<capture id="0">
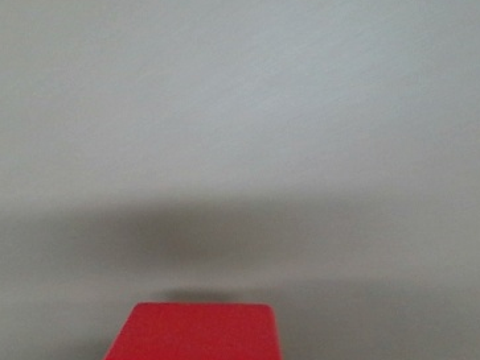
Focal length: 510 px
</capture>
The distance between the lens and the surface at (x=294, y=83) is twenty-two centimetres.
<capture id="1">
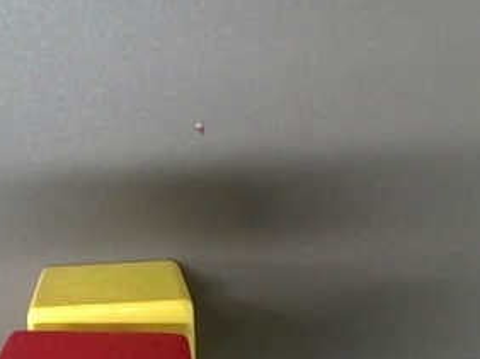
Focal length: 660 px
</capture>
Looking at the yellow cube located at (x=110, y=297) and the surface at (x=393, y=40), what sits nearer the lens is the yellow cube located at (x=110, y=297).
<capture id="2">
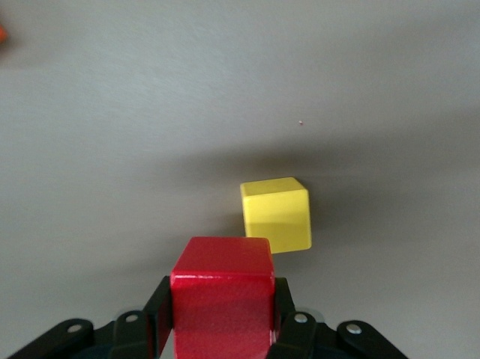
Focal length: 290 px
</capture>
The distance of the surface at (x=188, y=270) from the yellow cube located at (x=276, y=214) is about ten centimetres.
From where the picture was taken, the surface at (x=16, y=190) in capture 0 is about twenty-two centimetres away.
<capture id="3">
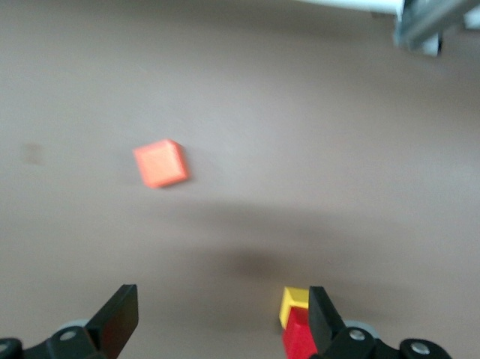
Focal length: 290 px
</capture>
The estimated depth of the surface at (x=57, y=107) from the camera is forty centimetres.
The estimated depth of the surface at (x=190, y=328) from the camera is forty-four centimetres.
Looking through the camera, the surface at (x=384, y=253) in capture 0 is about twenty-two centimetres away.
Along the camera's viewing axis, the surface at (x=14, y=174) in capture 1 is twenty-two centimetres out.
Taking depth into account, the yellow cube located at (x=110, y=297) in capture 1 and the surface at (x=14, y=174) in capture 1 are six centimetres apart.
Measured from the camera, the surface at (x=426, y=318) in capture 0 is twenty-three centimetres away.
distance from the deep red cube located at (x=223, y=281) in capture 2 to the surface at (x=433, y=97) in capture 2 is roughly twenty-four centimetres
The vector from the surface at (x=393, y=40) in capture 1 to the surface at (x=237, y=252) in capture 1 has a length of nine centimetres.
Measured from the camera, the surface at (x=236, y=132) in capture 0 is twenty-two centimetres away.
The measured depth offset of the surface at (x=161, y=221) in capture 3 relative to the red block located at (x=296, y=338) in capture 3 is eight centimetres.
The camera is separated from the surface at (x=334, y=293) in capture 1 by twenty-five centimetres.
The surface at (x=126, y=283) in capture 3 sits forty-three centimetres from the camera.
